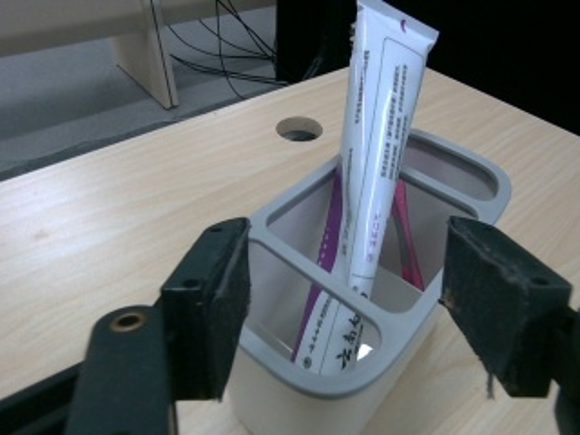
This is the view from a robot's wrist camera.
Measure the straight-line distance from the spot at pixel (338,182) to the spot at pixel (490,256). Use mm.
It's about 111 millimeters.
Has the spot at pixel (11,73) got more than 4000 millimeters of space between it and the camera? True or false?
False
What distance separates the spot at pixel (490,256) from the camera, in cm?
It's about 7.8 centimeters away.
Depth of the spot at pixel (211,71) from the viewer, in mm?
2020 millimeters.
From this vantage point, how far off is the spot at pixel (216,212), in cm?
Looks like 32.6 centimeters.
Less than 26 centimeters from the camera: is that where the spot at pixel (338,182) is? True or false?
True
